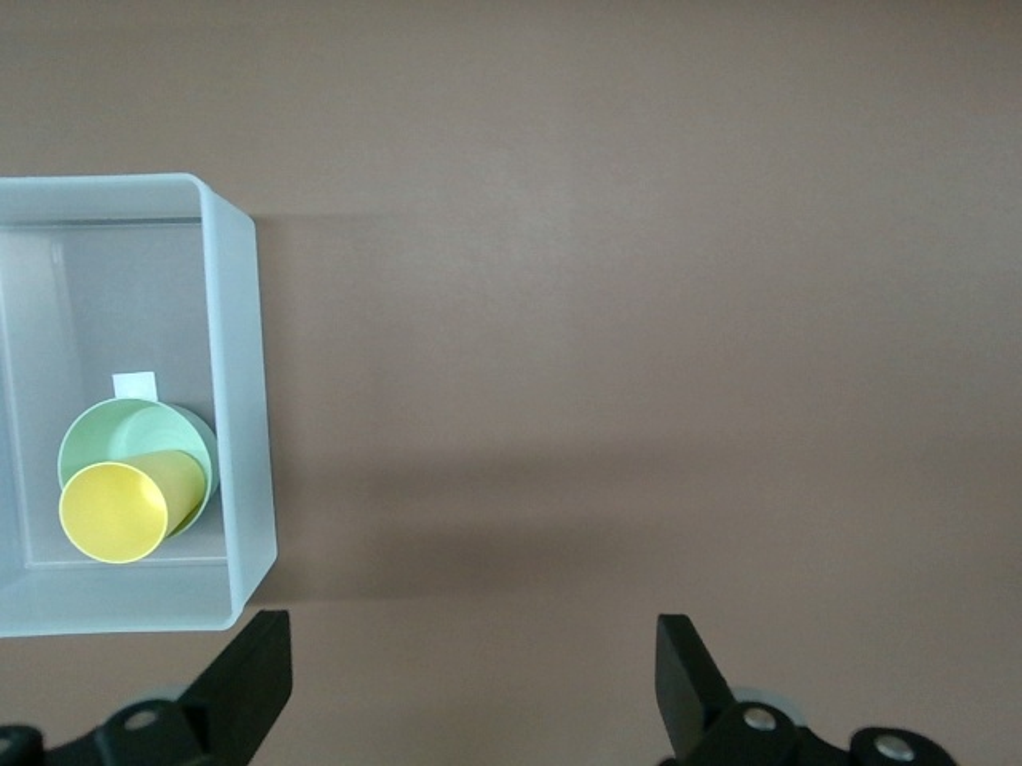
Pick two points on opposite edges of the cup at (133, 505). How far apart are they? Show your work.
Physical size ≈ 7.3 cm
Edge pixels: (125, 458), (143, 555)
Size in the image = √((143 − 125)² + (555 − 458)²) = 99 px
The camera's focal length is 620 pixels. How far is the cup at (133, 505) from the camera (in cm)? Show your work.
Depth = focal length × physical size ÷ size in the image = 620 × 7.3 ÷ 99 = 45.7 cm
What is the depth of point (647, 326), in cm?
52.5
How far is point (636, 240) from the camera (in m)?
0.516
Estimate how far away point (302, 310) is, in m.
0.520
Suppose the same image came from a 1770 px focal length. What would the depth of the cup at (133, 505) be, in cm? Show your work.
Depth = focal length × physical size ÷ size in the image = 1770 × 7.3 ÷ 99 = 130.5 cm
